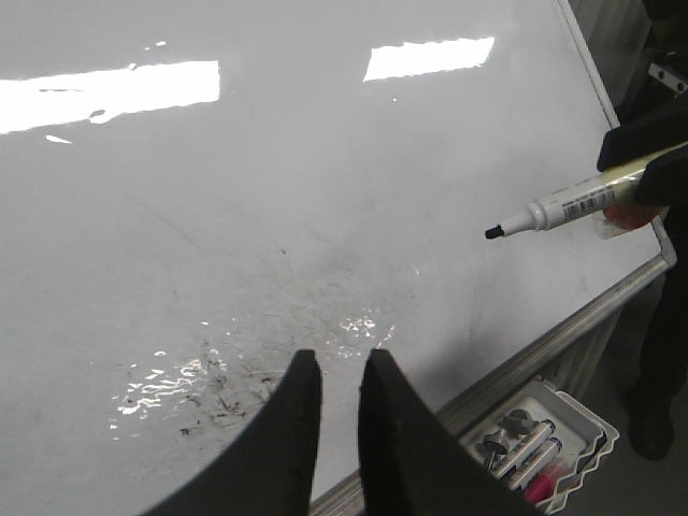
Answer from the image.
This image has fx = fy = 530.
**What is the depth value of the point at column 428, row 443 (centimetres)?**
8

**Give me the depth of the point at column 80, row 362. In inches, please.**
9

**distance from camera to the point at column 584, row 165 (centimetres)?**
52

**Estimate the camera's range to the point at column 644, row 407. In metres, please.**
1.53

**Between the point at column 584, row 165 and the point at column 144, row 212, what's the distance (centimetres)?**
42

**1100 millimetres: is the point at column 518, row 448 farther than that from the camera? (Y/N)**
N

